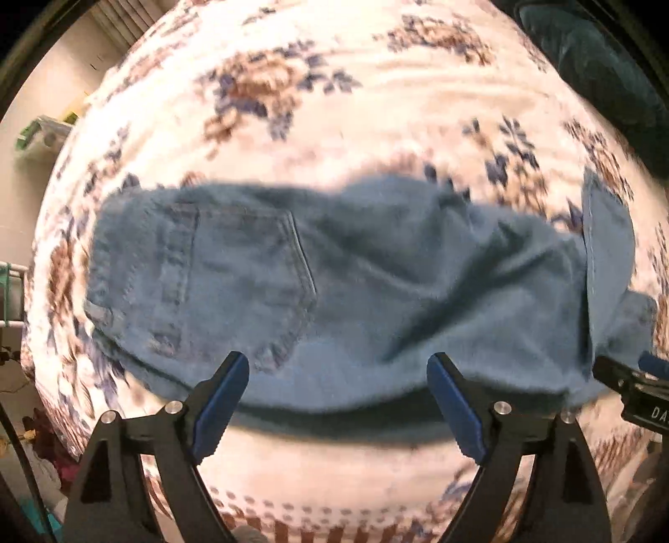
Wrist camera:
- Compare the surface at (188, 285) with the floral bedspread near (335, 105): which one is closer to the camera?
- The surface at (188, 285).
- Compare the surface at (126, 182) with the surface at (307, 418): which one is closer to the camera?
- The surface at (307, 418).
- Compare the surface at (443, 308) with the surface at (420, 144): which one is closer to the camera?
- The surface at (443, 308).
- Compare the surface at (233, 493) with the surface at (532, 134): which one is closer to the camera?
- The surface at (233, 493).
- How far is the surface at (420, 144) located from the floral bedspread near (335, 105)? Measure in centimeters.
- 11.1 cm.
